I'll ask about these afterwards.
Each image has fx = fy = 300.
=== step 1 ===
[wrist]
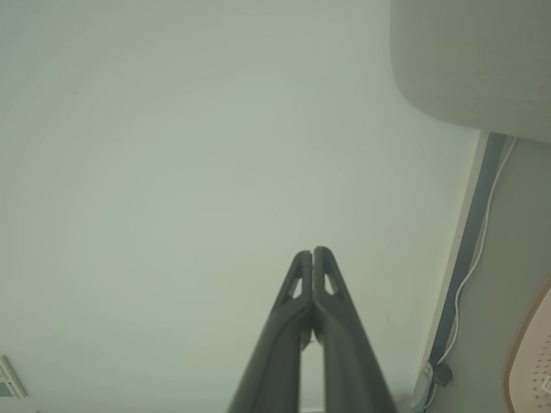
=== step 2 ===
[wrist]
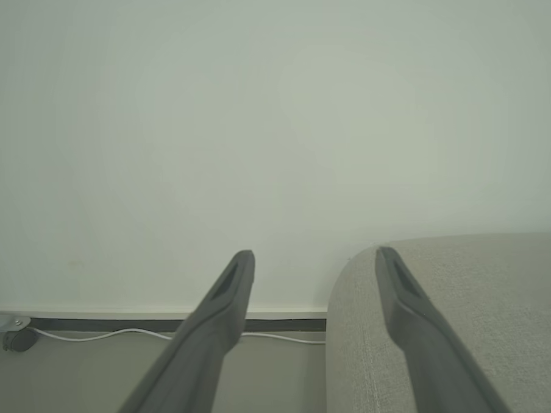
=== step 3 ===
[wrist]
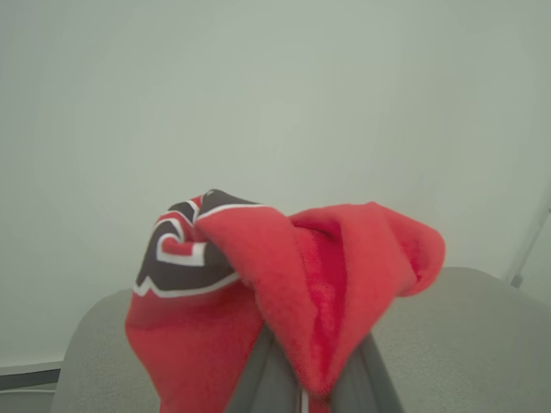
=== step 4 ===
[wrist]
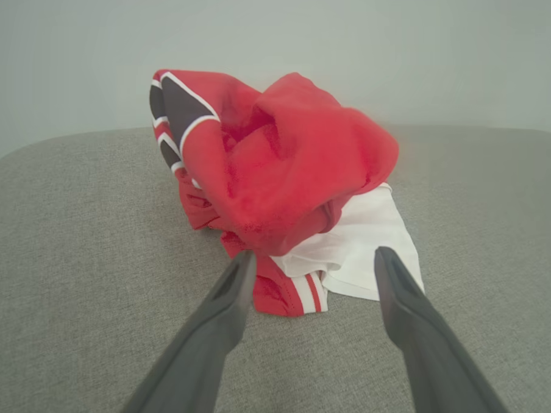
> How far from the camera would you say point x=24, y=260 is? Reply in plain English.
Close to 202 mm.
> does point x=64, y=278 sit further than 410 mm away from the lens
no
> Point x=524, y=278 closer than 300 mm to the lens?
yes
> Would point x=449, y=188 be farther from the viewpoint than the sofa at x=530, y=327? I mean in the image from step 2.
yes
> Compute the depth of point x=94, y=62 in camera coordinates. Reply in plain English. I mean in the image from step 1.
It's 596 mm away.
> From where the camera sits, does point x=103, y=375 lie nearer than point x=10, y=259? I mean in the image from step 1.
no
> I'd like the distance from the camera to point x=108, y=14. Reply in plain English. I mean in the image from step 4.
Looks like 407 mm.
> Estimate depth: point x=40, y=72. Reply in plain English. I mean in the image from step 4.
That's 427 mm.
